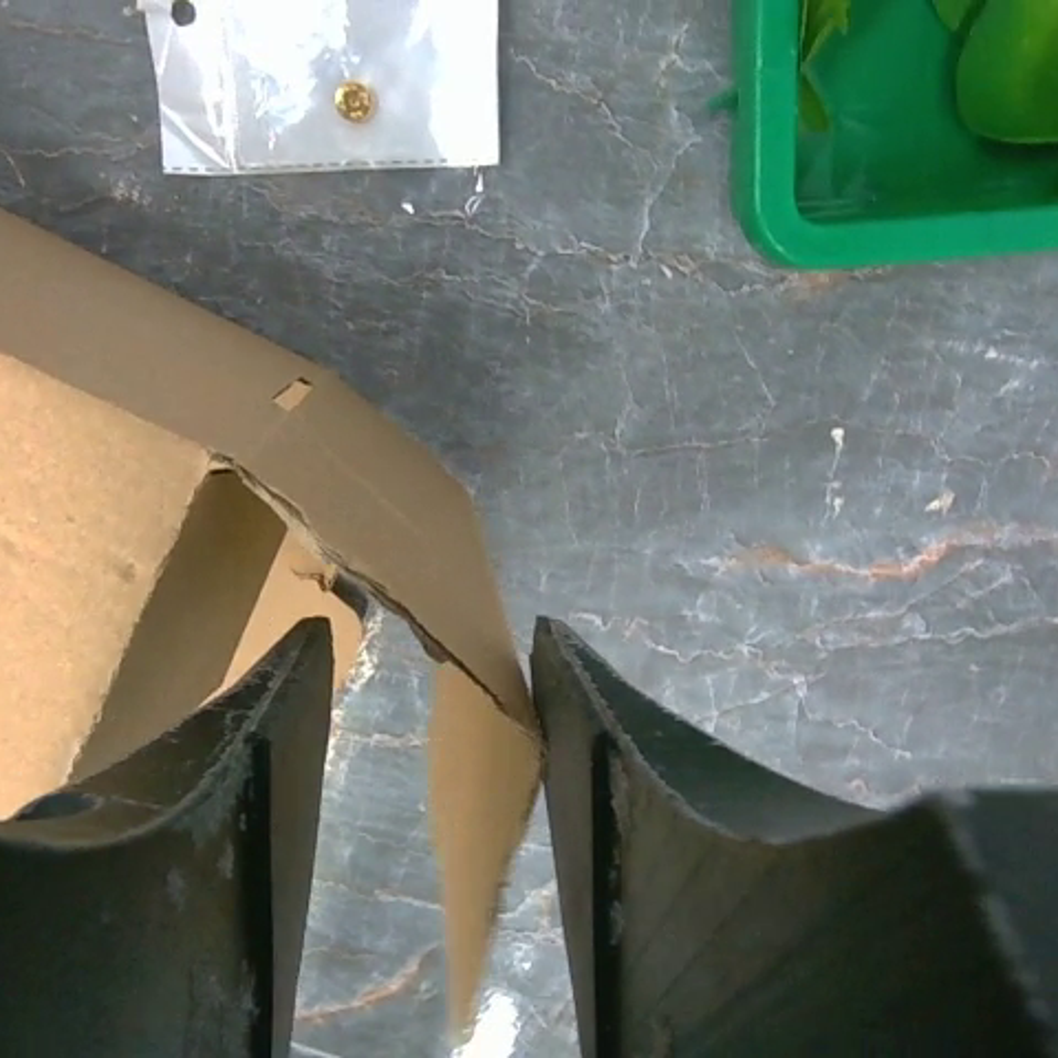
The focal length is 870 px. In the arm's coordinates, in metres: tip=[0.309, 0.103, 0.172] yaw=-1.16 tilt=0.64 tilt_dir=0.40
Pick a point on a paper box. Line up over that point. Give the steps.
Paper box: pixel (45, 497)
Spot straight below the gripper: (428, 635)
Offset right in the image ≈ -0.053 m
Offset up in the image ≈ 0.029 m
Image right, in the arm's axes = (cos(yaw), sin(yaw)) = (cos(-1.16), sin(-1.16)) = (0.399, -0.917)
Image up, in the arm's axes = (-sin(yaw), cos(yaw)) = (0.917, 0.399)
Move = offset right × image right + offset up × image up = -0.053 × (0.399, -0.917) + 0.029 × (0.917, 0.399) = (0.005, 0.060) m
New position = tip + move = (0.309, 0.103) + (0.005, 0.060) = (0.314, 0.163) m
Length of the move = √(0.005² + 0.060²) = 0.060 m
Lined up to begin with (within 0.02 m)? 0.060 ≥ 0.02, so no
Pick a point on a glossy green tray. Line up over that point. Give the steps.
Glossy green tray: pixel (898, 186)
Spot straight below the gripper: (428, 635)
Offset right in the image ≈ 0.152 m
Offset up in the image ≈ 0.094 m
Image right, in the arm's axes = (cos(yaw), sin(yaw)) = (cos(-1.16), sin(-1.16)) = (0.399, -0.917)
Image up, in the arm's axes = (-sin(yaw), cos(yaw)) = (0.917, 0.399)
Move = offset right × image right + offset up × image up = 0.152 × (0.399, -0.917) + 0.094 × (0.917, 0.399) = (0.147, -0.102) m
New position = tip + move = (0.309, 0.103) + (0.147, -0.102) = (0.456, 0.001) m
Length of the move = √(0.147² + (-0.102)²) = 0.179 m
Lined up to begin with (within 0.02 m)? 0.179 ≥ 0.02, so no
